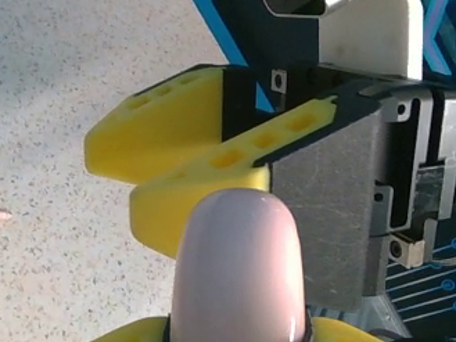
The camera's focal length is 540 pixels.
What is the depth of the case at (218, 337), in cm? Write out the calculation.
Actual span: about 2.0 cm
Endpoints: (169, 337), (309, 337)
Apparent span = 309 - 169 = 140 px
Depth = focal length * actual span / apparent span = 540 * 2.0 / 140 = 7.7 cm
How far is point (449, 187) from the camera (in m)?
0.17
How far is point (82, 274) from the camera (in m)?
0.36
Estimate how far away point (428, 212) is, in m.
0.17
